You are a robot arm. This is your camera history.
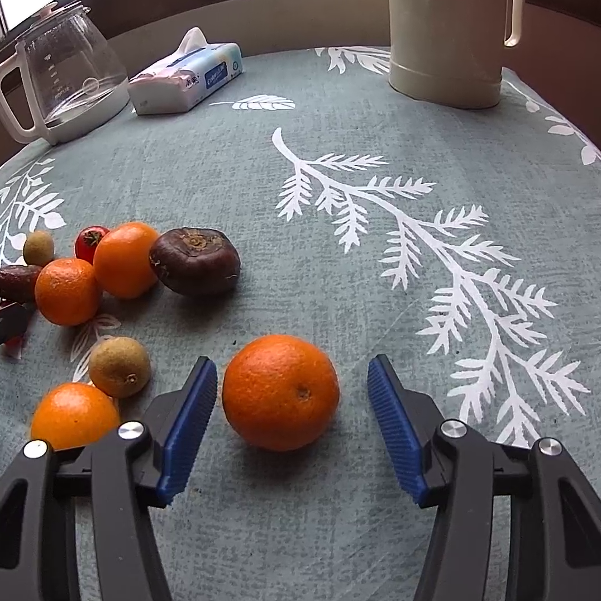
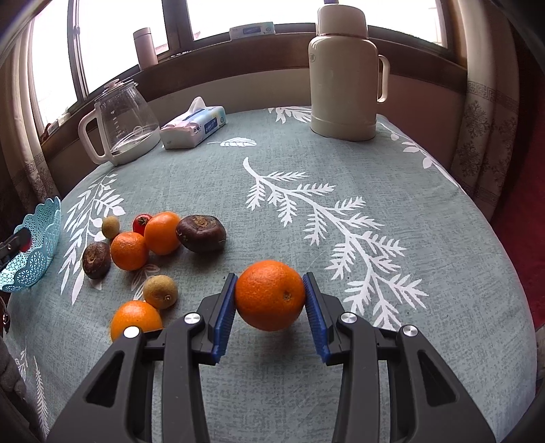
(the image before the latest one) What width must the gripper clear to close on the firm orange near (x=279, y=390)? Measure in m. 0.038
